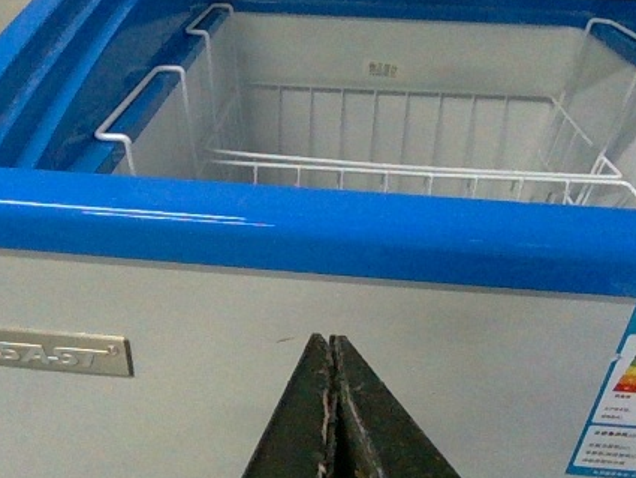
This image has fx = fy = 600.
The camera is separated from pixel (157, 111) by 40.9 cm.
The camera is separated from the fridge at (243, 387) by 26.5 cm.
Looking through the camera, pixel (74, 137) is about 31.7 cm away.
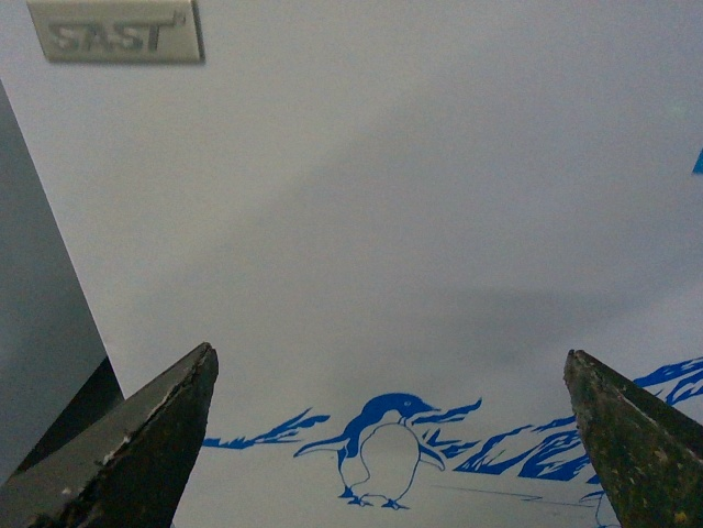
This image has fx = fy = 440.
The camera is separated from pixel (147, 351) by 25.9 cm.
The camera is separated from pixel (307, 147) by 19.1 cm.
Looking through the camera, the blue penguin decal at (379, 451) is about 28.5 cm away.
